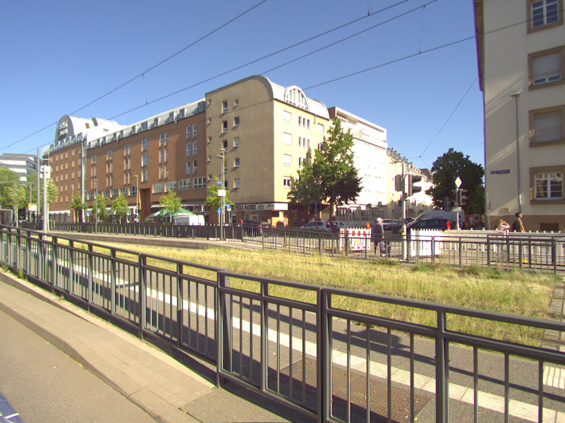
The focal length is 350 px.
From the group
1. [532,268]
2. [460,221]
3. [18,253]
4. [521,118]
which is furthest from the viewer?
[460,221]

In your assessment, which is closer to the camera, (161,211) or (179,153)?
(161,211)

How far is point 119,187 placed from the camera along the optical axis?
227 ft

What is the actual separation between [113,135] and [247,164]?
40.1 m

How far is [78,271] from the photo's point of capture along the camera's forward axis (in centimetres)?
765

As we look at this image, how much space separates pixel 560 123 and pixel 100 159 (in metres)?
77.6

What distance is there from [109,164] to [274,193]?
46.1 metres

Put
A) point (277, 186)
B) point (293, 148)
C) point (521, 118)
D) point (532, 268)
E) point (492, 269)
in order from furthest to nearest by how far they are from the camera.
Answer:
1. point (293, 148)
2. point (277, 186)
3. point (521, 118)
4. point (532, 268)
5. point (492, 269)

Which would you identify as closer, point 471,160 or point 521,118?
point 521,118

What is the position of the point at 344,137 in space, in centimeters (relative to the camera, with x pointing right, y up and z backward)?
(787, 918, -4545)

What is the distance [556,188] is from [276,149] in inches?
1082

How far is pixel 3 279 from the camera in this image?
700 cm

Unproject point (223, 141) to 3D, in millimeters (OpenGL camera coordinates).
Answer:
(-8285, 9557, -48626)

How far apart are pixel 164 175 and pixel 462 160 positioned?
4719 centimetres

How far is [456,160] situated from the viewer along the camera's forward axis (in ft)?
176

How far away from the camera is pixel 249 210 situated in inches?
1796

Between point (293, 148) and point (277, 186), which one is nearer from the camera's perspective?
point (277, 186)

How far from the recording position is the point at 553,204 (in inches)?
785

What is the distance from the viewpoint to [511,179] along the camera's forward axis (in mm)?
21128

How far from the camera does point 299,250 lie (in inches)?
630

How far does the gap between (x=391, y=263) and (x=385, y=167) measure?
63592 mm

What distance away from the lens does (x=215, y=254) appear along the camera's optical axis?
587 inches

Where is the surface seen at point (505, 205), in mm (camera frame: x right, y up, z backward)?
(12929, 341, -21238)
